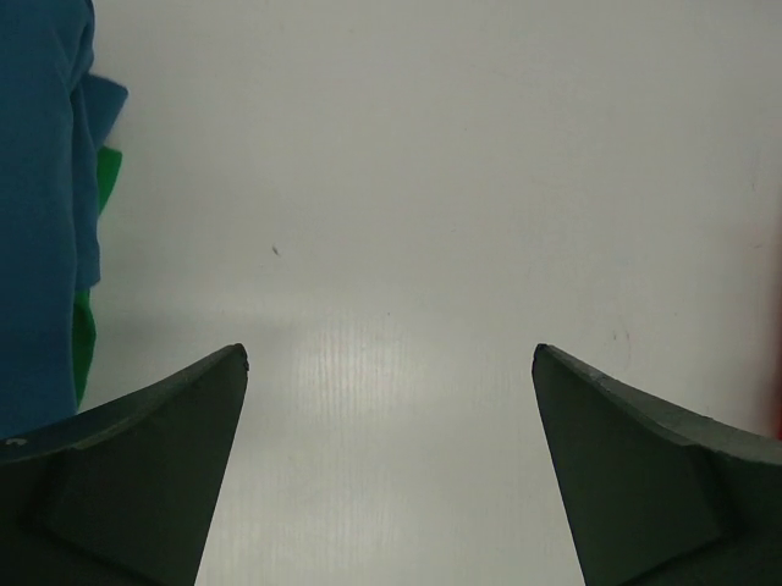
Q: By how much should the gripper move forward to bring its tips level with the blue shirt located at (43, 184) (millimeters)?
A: Moving straight along its axis, the tool tip reaches the level of the blue shirt located at (43, 184) after 91 mm.
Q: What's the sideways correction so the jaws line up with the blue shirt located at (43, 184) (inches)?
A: The horizontal offset in the image from the tool tip to the blue shirt located at (43, 184) is 5.8 in to the left.
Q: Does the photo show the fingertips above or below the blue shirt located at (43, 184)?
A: In the photo, the fingertips are below the blue shirt located at (43, 184).
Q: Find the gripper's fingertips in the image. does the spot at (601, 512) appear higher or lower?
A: In the image, the spot at (601, 512) appears lower than the gripper's fingertips.
